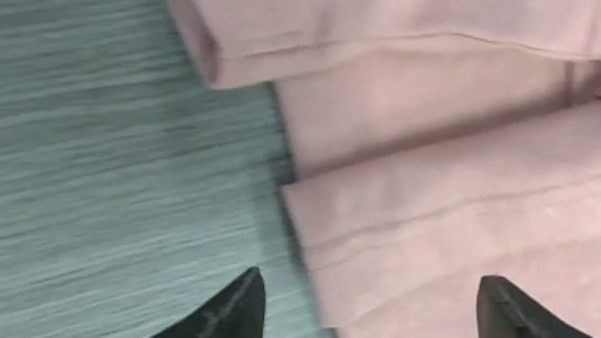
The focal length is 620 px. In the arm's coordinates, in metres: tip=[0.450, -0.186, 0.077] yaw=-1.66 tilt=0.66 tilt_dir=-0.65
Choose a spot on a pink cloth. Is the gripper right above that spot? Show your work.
Pink cloth: at (534, 38)
Where the gripper would land: (321, 226)
Error right in the picture ~ 0.070 m
Error up in the picture ~ 0.054 m
Picture right, in the arm's axes = (cos(yaw), sin(yaw)) = (cos(-1.66), sin(-1.66)) = (-0.089, -0.996)
Picture up, in the arm's axes = (-sin(yaw), cos(yaw)) = (0.996, -0.089)
Move = error right * picture right + error up * picture up = 0.070 * (-0.089, -0.996) + 0.054 * (0.996, -0.089) = (0.048, -0.075) m
New position = tip + move = (0.450, -0.186) + (0.048, -0.075) = (0.498, -0.261) m
Length of the move = sqrt(0.048**2 + (-0.075)**2) = 0.089 m
Lined up (within 0.02 m)? 0.089 >= 0.02, so no
